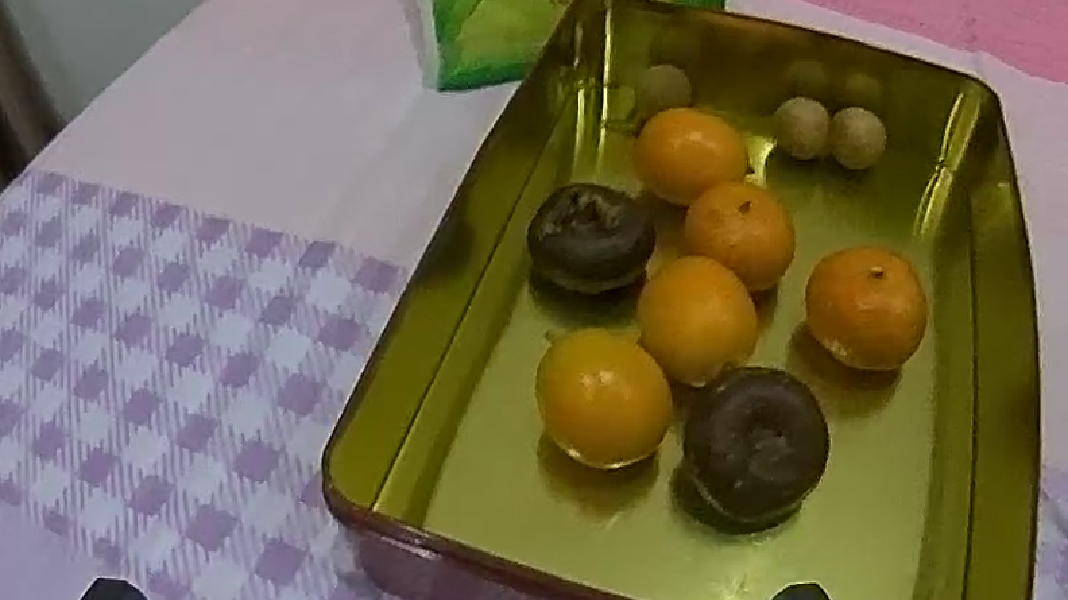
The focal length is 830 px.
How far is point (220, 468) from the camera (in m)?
0.256
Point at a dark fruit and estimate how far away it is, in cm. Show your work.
Position in the image: (588, 240)
Opposite edges: (573, 292), (609, 186)
Apparent size = √((609 - 573)² + (292 - 186)²) = 112 px
Actual size ≈ 3.7 cm
Depth = focal length × actual size / apparent size = 830 × 3.7 / 112 = 27.4 cm
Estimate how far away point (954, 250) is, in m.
0.276
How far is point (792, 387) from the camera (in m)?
0.216
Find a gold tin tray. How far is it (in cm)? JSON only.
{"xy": [468, 514], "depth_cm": 23.9}
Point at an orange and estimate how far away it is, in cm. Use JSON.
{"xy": [866, 306], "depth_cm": 23.2}
